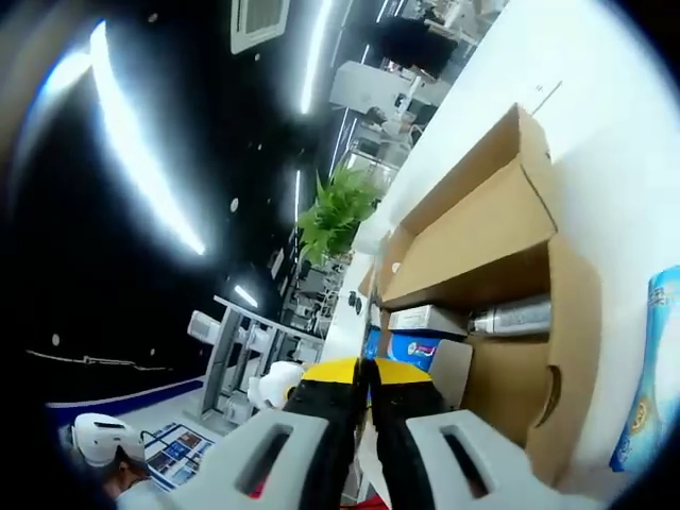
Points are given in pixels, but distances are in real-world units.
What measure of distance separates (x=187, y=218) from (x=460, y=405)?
110.90 inches

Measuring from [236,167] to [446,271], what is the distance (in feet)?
10.298

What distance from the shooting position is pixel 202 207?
2.193 metres

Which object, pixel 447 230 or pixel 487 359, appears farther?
pixel 447 230

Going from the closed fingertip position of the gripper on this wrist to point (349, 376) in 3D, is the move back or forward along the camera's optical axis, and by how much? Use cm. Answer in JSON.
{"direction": "back", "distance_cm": 4.1}

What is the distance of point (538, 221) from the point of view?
107 millimetres

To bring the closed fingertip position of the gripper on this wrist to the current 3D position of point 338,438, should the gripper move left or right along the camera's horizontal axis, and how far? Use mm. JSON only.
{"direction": "left", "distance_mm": 17}

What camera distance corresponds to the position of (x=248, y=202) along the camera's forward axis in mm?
3159

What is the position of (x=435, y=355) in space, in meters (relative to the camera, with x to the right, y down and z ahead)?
(0.078, 0.097, 0.201)

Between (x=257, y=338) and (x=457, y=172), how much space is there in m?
2.286

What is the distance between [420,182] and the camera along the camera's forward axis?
0.723 meters

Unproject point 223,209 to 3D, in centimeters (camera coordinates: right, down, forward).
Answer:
(-184.8, -67.5, 263.8)

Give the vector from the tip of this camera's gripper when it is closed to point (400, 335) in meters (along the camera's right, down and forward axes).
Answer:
(0.048, 0.052, 0.172)

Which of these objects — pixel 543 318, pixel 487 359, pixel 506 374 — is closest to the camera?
pixel 543 318

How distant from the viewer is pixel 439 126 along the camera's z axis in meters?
0.693

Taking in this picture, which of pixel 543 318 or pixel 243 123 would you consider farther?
pixel 243 123

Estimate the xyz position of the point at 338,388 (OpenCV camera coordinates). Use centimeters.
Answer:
(-0.8, 5.1, 7.8)

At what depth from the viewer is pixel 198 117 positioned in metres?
1.446

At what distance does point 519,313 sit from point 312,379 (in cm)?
16.8

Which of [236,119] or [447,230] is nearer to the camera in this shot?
[447,230]

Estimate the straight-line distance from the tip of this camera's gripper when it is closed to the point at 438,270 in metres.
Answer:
0.119

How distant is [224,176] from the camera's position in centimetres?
237.1

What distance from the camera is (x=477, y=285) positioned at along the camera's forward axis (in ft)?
0.551

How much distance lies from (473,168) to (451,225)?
0.268ft

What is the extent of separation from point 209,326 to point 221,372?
0.564m

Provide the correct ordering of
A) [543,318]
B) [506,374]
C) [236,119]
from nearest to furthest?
[543,318]
[506,374]
[236,119]

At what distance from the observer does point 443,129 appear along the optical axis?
639 mm
